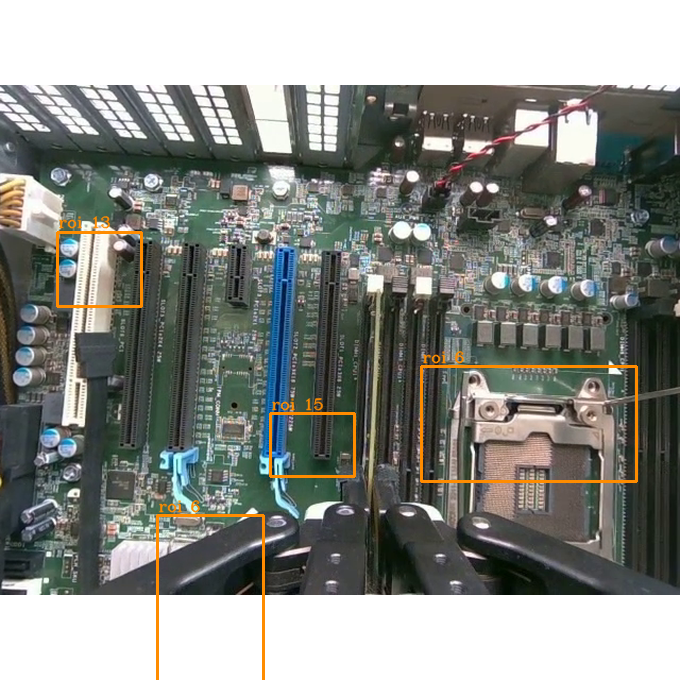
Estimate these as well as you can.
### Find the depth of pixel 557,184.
18.7 cm

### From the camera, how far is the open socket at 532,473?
18.7 cm

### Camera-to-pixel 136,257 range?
18.2 cm

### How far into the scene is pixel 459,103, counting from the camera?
17.4 cm

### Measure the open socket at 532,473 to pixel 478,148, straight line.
14.7 cm

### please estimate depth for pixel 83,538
17.6 cm

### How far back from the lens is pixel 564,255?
19.7 cm

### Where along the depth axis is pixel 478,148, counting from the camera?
18.3 cm

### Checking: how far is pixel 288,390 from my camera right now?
18.6 cm

